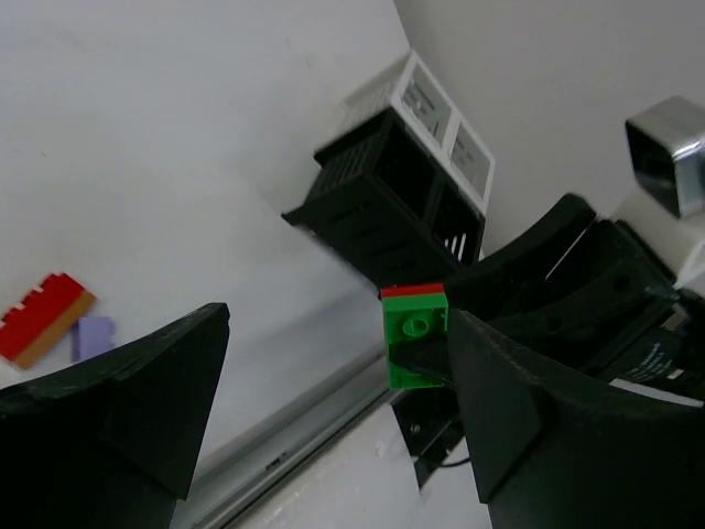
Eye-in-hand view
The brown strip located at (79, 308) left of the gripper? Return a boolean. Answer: true
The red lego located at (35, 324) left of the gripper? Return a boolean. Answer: true
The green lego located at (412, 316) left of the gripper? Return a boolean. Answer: false
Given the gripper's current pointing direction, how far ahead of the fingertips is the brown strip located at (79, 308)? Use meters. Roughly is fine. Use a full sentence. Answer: Measured along the approach axis, the fingertips are short of the brown strip located at (79, 308) by 0.09 m.
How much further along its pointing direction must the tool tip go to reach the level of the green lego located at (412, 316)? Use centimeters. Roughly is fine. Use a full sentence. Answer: The forward offset of the green lego located at (412, 316) from the gripper's fingertips along the approach axis is 4 cm.
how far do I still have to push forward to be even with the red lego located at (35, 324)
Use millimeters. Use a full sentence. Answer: The along-axis distance from the fingertips to the red lego located at (35, 324) works out to 68 mm.
